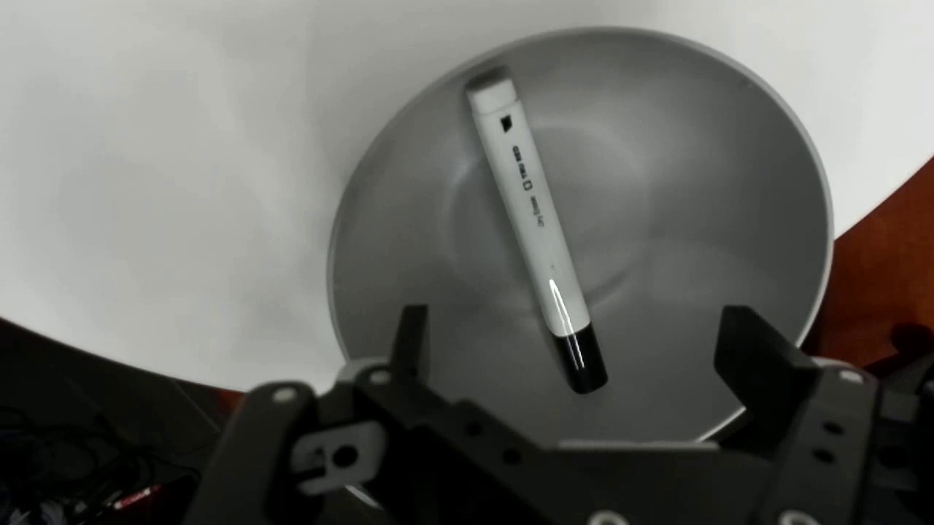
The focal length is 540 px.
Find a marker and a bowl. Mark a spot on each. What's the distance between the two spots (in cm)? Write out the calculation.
Marker: pixel (500, 122), depth: about 16.6 cm
Bowl: pixel (682, 162), depth: about 21.4 cm
Offset across the image: about 7.5 cm
Depth offset = 21.4 - 16.6 = 4.8 cm
Total distance = sqrt(offset across the image^2 + depth offset^2) = sqrt(7.5^2 + 4.8^2) = 8.9 cm
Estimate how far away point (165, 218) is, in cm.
22.6
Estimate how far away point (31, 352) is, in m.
1.06
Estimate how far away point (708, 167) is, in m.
0.21
